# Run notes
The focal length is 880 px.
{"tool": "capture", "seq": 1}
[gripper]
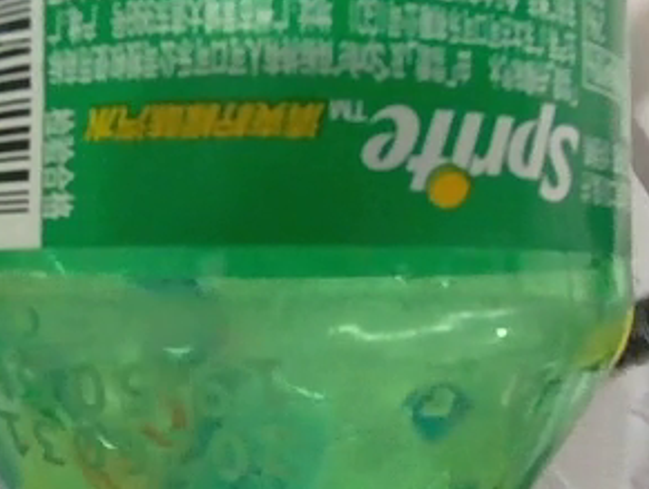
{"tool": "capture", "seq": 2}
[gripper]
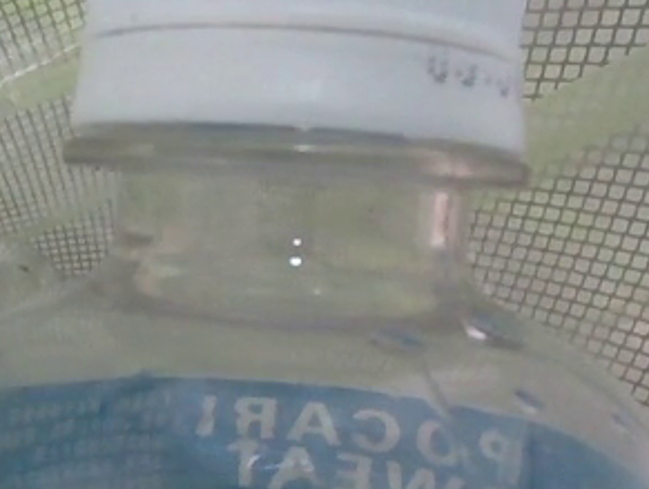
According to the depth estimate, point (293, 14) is 7.4 centimeters from the camera.
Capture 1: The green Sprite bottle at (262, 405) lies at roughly 5.7 centimeters from the camera.
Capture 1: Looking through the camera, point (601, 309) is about 6.7 centimeters away.
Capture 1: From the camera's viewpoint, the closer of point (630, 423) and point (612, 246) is point (612, 246).
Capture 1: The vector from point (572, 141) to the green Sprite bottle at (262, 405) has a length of 3.0 centimeters.
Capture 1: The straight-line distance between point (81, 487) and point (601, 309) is 4.1 centimeters.
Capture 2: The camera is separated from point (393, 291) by 7.9 centimeters.
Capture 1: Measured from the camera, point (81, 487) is 6.1 centimeters away.
